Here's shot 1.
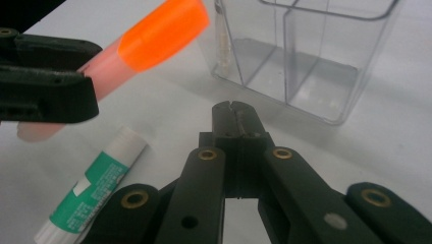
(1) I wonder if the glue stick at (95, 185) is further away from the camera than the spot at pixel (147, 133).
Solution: No
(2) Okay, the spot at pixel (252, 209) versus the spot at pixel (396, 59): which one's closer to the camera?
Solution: The spot at pixel (252, 209)
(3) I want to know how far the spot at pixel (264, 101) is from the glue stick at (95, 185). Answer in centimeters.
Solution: 14.6 centimetres
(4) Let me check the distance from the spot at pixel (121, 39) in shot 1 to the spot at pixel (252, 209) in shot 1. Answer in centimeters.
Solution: 12.4 centimetres
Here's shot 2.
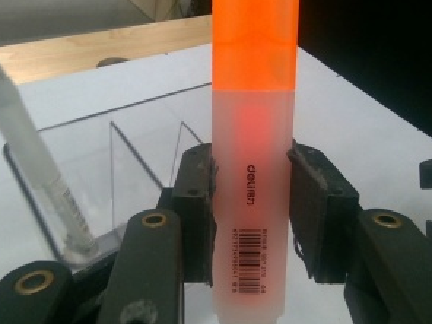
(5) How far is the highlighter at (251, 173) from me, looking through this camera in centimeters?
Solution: 9.2 centimetres
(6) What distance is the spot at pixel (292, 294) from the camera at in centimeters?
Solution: 20.9 centimetres
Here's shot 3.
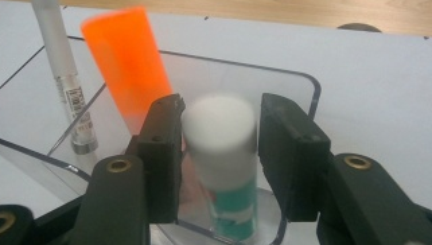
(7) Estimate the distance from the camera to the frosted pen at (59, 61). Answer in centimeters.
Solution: 13.5 centimetres
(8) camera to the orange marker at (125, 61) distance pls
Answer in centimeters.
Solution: 11.1 centimetres
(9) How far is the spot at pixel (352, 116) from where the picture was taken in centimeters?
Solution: 21.9 centimetres
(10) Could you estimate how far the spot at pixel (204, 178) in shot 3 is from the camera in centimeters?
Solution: 10.1 centimetres
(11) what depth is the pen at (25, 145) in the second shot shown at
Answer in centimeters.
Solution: 11.2 centimetres
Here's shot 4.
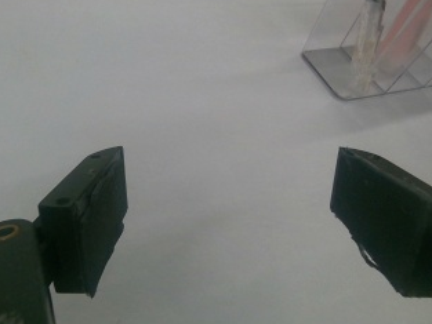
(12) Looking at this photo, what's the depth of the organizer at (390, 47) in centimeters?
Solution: 18.5 centimetres
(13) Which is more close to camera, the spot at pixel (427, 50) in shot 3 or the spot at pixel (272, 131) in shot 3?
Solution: The spot at pixel (272, 131) in shot 3
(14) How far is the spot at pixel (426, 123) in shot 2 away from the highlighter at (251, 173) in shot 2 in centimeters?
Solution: 60.3 centimetres
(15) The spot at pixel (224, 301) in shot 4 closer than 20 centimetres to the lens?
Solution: Yes
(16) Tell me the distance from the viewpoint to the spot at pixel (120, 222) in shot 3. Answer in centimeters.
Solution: 5.3 centimetres
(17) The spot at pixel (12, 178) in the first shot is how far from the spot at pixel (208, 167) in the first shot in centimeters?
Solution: 24.8 centimetres
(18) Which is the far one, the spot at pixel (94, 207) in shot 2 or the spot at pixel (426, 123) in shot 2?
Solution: The spot at pixel (426, 123) in shot 2
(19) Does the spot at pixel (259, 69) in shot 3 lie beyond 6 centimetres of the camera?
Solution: Yes
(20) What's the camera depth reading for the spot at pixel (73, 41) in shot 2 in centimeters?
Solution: 38.9 centimetres
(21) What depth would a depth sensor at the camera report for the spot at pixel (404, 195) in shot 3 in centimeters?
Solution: 6.3 centimetres
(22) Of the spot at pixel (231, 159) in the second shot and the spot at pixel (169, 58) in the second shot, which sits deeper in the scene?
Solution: The spot at pixel (169, 58) in the second shot
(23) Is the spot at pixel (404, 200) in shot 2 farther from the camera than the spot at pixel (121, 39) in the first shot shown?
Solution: Yes
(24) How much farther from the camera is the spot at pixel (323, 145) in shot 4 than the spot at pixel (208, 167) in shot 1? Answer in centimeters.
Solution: 12.4 centimetres
